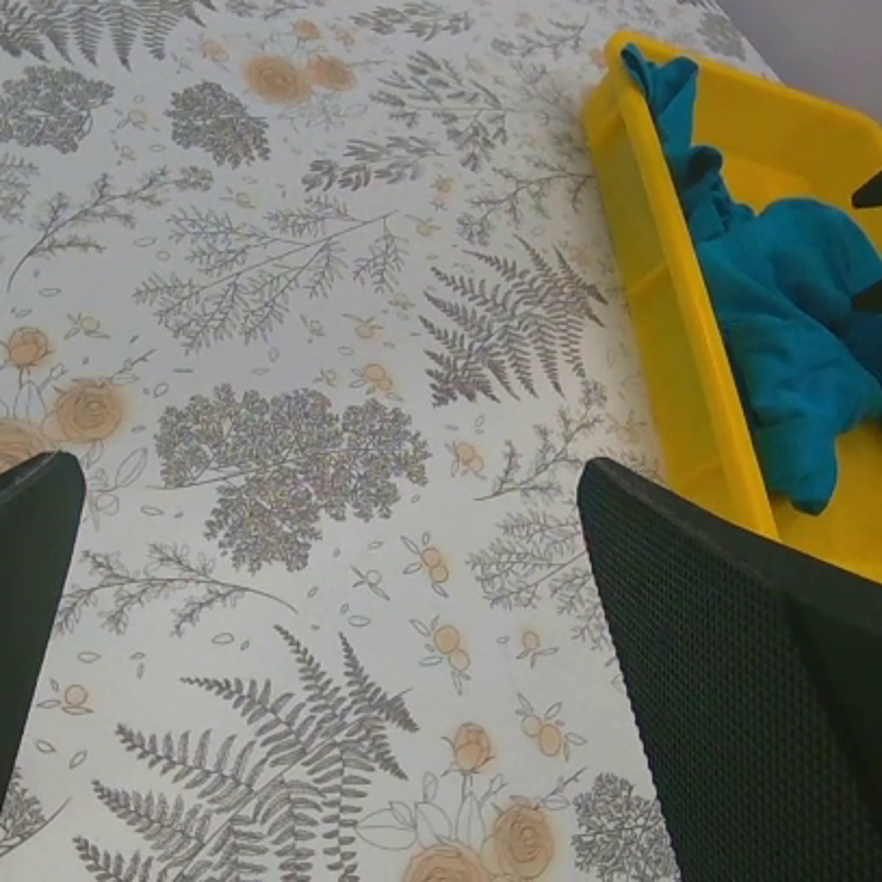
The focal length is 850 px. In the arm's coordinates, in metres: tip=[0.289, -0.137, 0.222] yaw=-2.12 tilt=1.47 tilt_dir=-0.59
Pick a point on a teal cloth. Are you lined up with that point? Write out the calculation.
Teal cloth: at (822, 367)
Where the gripper would land, going straight down: (122, 706)
Error right in the picture ≈ 0.328 m
Error up in the picture ≈ 0.179 m
Picture right, in the arm's axes = (cos(yaw), sin(yaw)) = (cos(-2.12), sin(-2.12)) = (-0.522, -0.853)
Picture up, in the arm's axes = (-sin(yaw), cos(yaw)) = (0.853, -0.522)
Move = error right · picture right + error up · picture up = 0.328 · (-0.522, -0.853) + 0.179 · (0.853, -0.522) = (-0.019, -0.373) m
Goal = tip + move = (0.289, -0.137) + (-0.019, -0.373) = (0.270, -0.510) m
Distance to move = √((-0.019)² + (-0.373)²) = 0.373 m
Lined up (within 0.02 m)? 0.373 ≥ 0.02, so no
